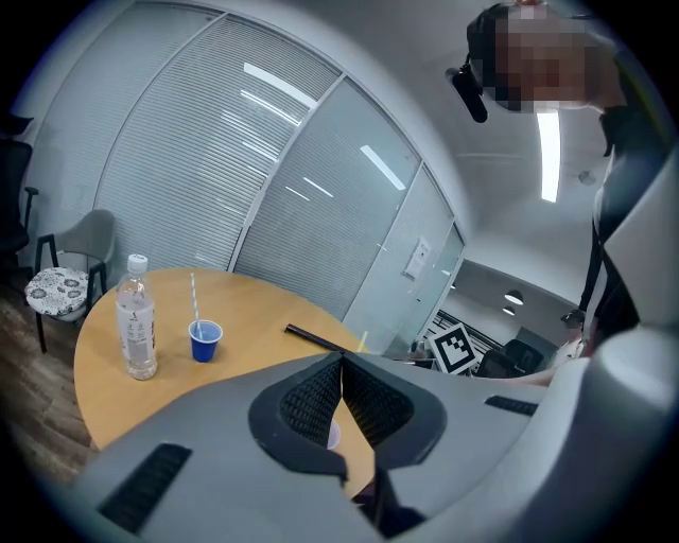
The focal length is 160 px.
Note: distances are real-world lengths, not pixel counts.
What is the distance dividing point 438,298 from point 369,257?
77.99 inches

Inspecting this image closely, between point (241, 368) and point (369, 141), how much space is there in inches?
61.98

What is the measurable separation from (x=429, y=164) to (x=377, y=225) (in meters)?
0.976

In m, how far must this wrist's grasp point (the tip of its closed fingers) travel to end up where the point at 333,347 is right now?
0.525

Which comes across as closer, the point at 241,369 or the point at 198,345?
the point at 198,345

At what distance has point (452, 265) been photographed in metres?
2.476

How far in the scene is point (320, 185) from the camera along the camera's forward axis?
1040 mm

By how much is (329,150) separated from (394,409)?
130.2 centimetres

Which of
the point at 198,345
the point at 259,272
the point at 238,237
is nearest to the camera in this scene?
the point at 198,345

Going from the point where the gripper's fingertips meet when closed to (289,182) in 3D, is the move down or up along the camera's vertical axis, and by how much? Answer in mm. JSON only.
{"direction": "up", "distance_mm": 626}

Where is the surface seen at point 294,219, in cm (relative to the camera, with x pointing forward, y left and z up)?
(103.9, 31.1, 35.3)

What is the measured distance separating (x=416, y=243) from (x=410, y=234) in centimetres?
17.9

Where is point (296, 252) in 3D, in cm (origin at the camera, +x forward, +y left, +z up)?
(112.7, 31.4, 12.9)

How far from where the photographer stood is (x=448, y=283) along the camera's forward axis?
2587 millimetres

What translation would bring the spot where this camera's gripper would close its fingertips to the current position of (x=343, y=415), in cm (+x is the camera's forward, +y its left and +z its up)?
(21.0, 0.0, -30.8)

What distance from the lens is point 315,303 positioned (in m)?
1.352

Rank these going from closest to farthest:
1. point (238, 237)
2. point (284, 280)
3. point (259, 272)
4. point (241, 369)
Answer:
point (241, 369) < point (238, 237) < point (259, 272) < point (284, 280)

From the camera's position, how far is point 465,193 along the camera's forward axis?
6.645ft

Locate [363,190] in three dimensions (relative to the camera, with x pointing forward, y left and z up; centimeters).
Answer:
(121.0, -18.8, 65.3)

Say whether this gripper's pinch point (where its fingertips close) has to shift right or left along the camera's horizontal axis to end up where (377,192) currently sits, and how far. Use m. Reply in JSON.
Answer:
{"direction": "right", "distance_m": 0.310}

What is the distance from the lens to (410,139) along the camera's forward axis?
1206 mm

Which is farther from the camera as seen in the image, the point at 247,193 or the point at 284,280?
the point at 284,280

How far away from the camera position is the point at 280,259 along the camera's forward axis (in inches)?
42.72

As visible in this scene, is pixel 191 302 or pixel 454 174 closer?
pixel 191 302

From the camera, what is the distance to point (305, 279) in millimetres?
1227

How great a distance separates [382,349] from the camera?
2197 millimetres

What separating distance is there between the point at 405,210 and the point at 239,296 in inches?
62.49
